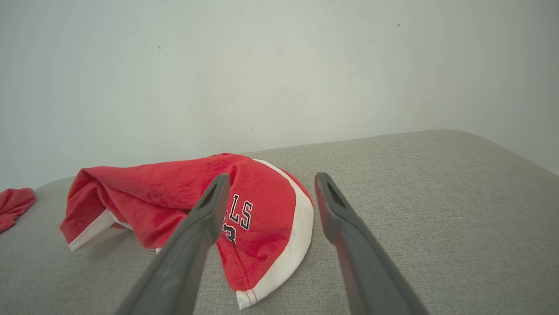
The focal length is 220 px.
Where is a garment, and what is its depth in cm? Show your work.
Location: (140, 198)
Endpoints: (78, 174), (305, 253)
Size in pixels = sqrt((305 - 78)^2 + (253 - 174)^2) = 240 px
Physical size: about 24.6 cm
Distance = focal length * physical size / size in pixels = 220 * 24.6 / 240 = 22.6 cm
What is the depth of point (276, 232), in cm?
19.9
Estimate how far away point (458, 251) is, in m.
0.188
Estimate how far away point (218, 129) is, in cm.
60.6
